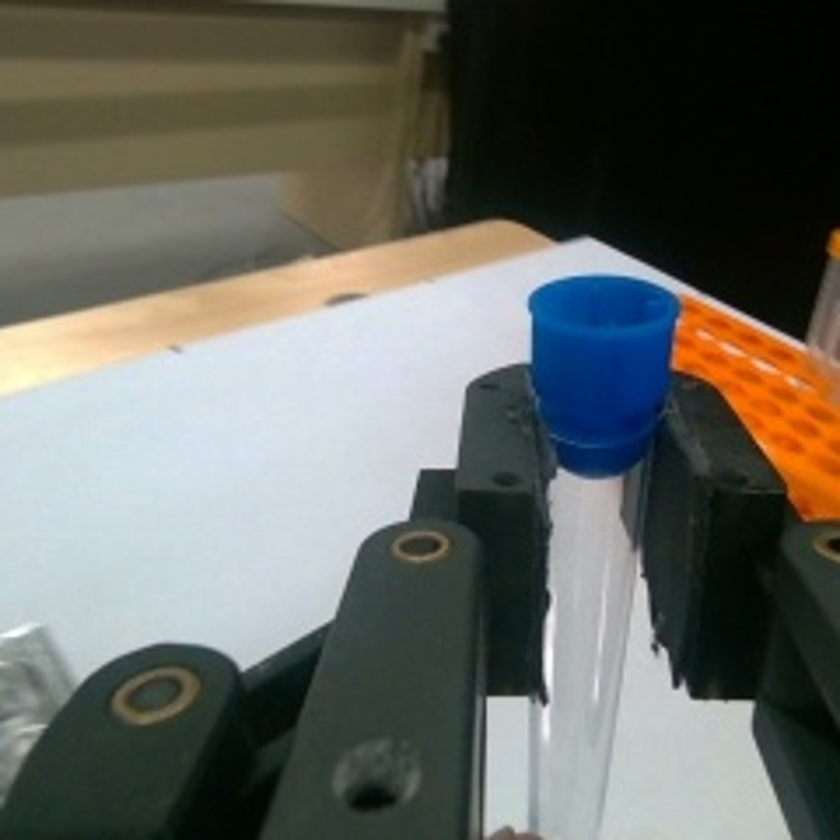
Prompt: Hey, can you tell me if the blue cap at pixel x=617, y=414 is narrower than 3.5 centimeters? Return a boolean.
Response: True

Prompt: right or left: to end up in the horizontal centre of the frame, which way does the blue-capped tube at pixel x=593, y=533 move?
Response: Left

Prompt: Say right or left: which way should the blue cap at pixel x=617, y=414 move to be centred horizontally in this photo?
Response: Left

